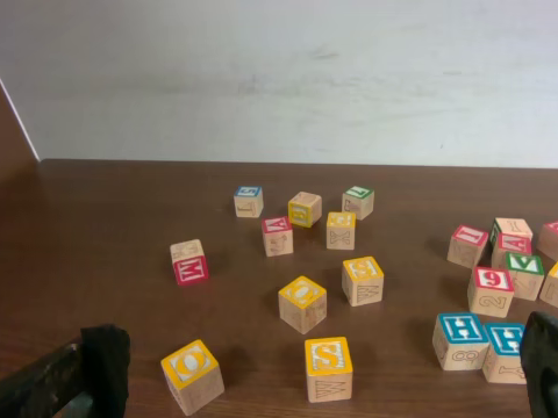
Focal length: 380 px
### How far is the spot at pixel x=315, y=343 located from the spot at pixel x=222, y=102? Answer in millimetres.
451 mm.

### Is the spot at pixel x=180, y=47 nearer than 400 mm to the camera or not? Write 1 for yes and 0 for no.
0

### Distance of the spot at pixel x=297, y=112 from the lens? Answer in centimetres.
59.9 cm.

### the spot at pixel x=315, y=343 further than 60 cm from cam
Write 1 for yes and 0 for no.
0

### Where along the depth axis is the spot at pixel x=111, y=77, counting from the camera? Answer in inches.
24.7 in.

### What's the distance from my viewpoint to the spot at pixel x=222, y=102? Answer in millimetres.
615 mm.

